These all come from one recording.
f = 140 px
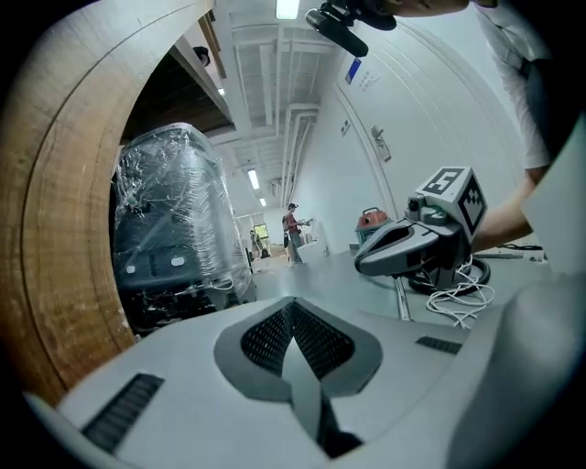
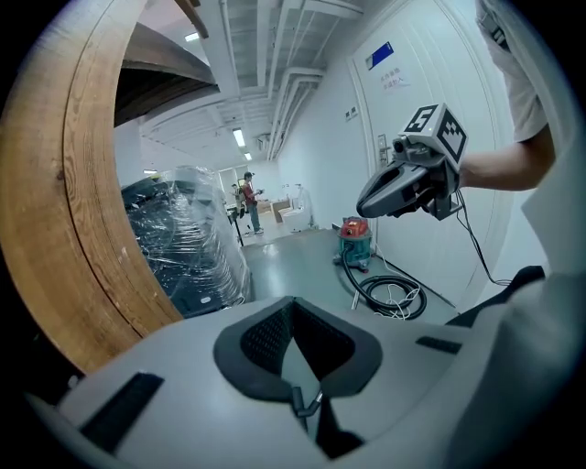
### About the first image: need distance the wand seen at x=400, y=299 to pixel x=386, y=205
95.0cm

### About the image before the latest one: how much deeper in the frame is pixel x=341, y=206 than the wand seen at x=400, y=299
160.9cm

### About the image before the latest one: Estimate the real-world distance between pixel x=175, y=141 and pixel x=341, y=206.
208.7cm

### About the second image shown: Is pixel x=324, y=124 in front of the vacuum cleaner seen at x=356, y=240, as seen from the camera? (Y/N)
N

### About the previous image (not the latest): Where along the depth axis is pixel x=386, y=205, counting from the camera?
114.3cm

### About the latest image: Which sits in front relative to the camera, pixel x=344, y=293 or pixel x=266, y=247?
pixel x=344, y=293

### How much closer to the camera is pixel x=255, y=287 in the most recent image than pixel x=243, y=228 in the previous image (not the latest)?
350.1cm

